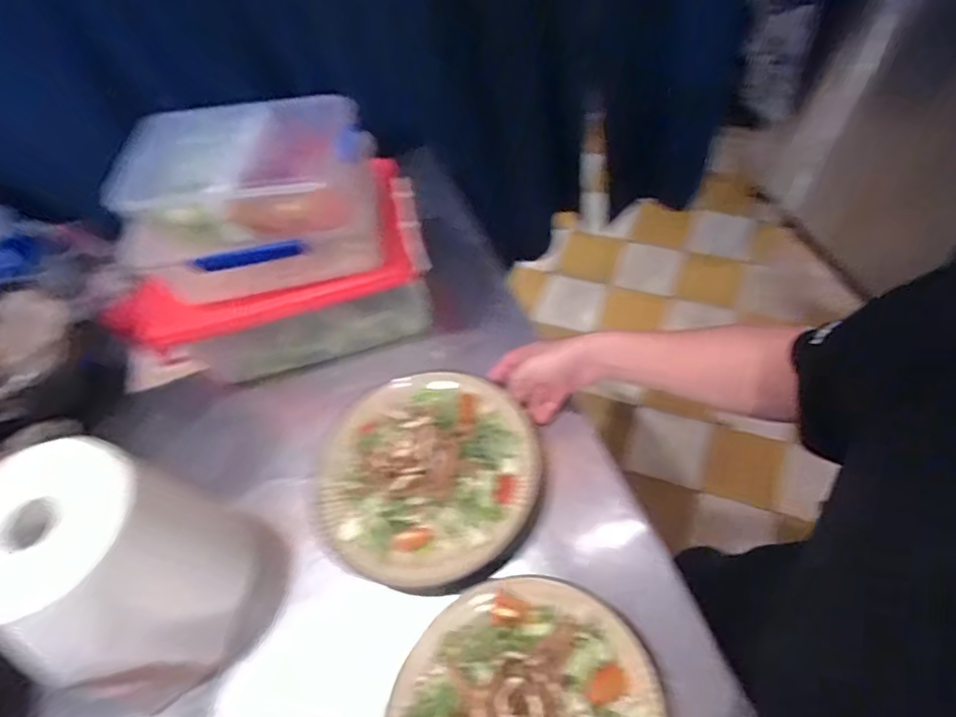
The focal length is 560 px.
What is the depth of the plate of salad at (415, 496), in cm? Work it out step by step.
Endpoints: (314, 487), (543, 487)
Real size ≈ 24.7 cm
Apparent size = 543 − 314 = 229 px
Depth = focal length × real size / apparent size = 560 × 24.7 / 229 = 60.4 cm
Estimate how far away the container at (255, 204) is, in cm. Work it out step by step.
Endpoints: (101, 202), (377, 204)
Real size ≈ 28.8 cm
Apparent size = √((377 − 101)² + (204 − 202)²) = 276 px
Depth = focal length × real size / apparent size = 560 × 28.8 / 276 = 58.4 cm
